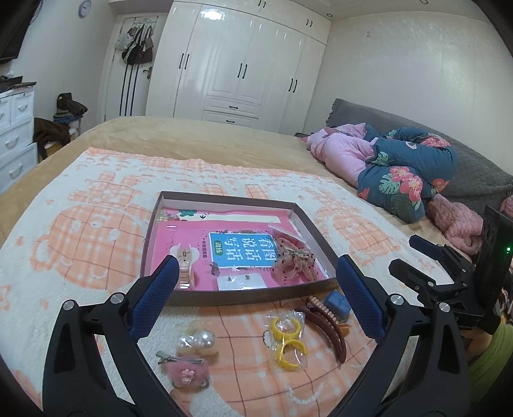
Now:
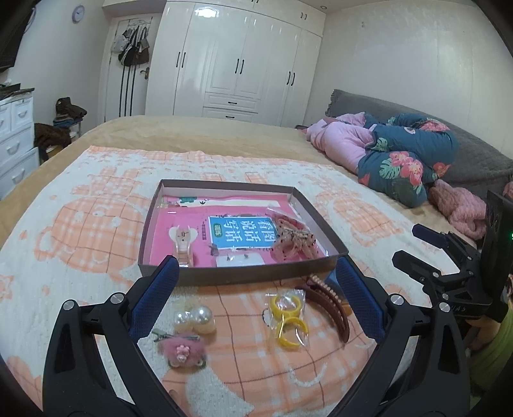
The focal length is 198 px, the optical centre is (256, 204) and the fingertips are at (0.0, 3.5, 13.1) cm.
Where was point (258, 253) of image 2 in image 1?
[259, 274]
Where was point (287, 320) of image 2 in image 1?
[287, 342]
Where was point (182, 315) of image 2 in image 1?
[186, 339]
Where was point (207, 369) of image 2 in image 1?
[210, 389]
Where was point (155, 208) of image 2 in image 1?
[155, 222]
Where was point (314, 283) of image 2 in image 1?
[314, 305]
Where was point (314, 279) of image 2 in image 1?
[313, 301]
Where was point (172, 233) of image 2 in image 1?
[173, 252]
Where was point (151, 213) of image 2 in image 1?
[151, 227]
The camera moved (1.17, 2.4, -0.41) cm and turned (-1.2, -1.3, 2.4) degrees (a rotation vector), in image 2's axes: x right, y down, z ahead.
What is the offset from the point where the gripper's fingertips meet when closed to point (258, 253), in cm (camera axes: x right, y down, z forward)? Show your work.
In image 1: (259, 274)
Lens distortion: too large to triangulate
Depth by eye ≈ 28.3 cm
Right of the camera ≈ 0.3 cm
Down from the camera ≈ 7.2 cm
From the fingertips = (right, down, depth) - fingertips = (0.3, 7.2, 28.3) - (0.0, 3.5, 13.1) = (0.3, 3.7, 15.2) cm
If I closed now, would that point be between the fingertips? no
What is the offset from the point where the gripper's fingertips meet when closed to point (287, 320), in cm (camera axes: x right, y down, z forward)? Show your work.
In image 1: (287, 342)
Lens distortion: too large to triangulate
Depth by eye ≈ 19.0 cm
Right of the camera ≈ 3.5 cm
Down from the camera ≈ 12.8 cm
From the fingertips = (right, down, depth) - fingertips = (3.5, 12.8, 19.0) - (0.0, 3.5, 13.1) = (3.5, 9.3, 5.9) cm
If I closed now, would that point be between the fingertips? no
